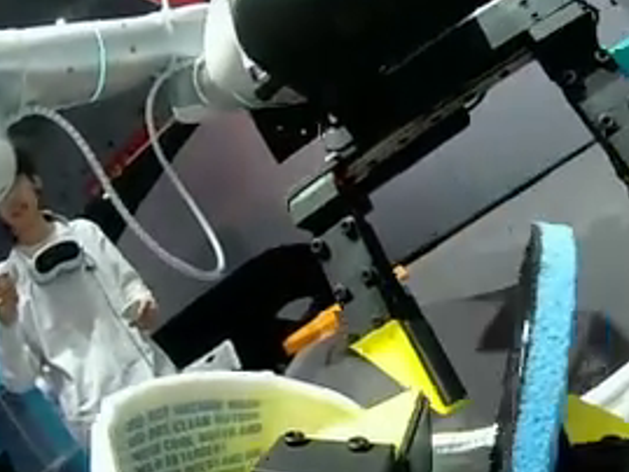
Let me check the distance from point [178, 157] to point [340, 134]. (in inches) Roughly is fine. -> 109 in
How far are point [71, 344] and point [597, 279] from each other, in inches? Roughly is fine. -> 50 in
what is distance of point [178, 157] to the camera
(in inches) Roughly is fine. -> 111 in
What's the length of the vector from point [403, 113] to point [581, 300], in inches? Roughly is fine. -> 10 in
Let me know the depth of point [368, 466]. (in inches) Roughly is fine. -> 3 in
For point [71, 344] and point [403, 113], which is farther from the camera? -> Point [71, 344]
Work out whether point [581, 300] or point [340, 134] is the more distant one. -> Point [581, 300]
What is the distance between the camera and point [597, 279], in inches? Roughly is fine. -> 13 in
